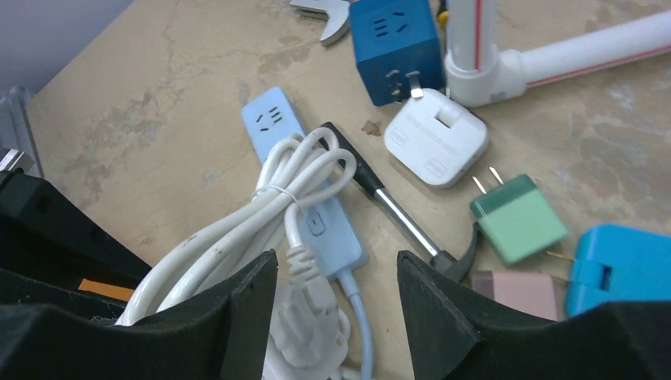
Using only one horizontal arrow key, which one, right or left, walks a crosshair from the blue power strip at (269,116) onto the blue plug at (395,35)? right
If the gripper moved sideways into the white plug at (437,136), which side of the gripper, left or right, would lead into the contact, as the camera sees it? right
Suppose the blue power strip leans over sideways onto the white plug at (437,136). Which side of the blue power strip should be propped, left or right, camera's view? right
